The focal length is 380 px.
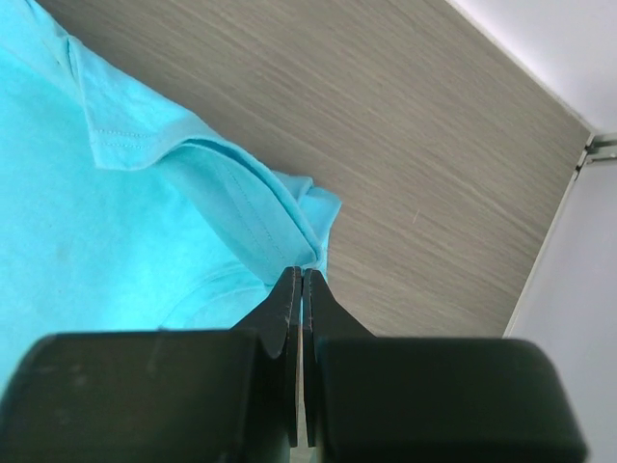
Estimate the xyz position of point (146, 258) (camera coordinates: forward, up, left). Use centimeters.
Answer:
(29.8, -2.1, 13.0)

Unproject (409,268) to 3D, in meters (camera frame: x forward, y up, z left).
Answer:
(0.383, -0.038, -0.101)

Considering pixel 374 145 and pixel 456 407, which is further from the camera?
pixel 374 145

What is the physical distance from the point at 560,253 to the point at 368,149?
11.32 inches

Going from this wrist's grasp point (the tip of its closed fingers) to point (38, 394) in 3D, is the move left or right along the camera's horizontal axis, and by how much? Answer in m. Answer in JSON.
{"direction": "left", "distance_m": 0.020}

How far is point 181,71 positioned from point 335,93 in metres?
0.131

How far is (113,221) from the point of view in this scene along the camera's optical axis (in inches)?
11.30

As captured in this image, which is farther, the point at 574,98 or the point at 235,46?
the point at 574,98

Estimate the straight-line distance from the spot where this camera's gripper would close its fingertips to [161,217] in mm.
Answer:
191

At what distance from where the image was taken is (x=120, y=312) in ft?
0.964

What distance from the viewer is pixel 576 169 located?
45.4cm

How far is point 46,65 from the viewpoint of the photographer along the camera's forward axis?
9.85 inches

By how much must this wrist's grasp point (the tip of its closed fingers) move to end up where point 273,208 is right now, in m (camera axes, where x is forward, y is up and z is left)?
(0.032, 0.029, 0.015)

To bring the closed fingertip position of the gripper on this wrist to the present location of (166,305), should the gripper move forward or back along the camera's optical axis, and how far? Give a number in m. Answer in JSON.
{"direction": "forward", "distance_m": 0.156}

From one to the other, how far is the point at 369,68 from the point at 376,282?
0.202m

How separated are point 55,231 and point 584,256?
54.3cm

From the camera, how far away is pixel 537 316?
45.2 cm

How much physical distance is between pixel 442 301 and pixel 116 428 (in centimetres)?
40.8

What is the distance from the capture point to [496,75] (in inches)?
15.69

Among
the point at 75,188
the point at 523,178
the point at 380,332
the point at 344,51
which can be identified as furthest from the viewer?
the point at 523,178

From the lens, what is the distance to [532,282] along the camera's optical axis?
0.446 metres

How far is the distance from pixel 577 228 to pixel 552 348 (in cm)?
14.9

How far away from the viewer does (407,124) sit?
0.368 metres

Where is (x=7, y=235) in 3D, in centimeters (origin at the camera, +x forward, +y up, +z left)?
(26.3, -0.3, 21.4)

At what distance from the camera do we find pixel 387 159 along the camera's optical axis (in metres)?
0.363

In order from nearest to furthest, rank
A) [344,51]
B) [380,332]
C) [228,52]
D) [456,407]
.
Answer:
[456,407], [228,52], [344,51], [380,332]

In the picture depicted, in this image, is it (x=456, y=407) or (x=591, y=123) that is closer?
(x=456, y=407)
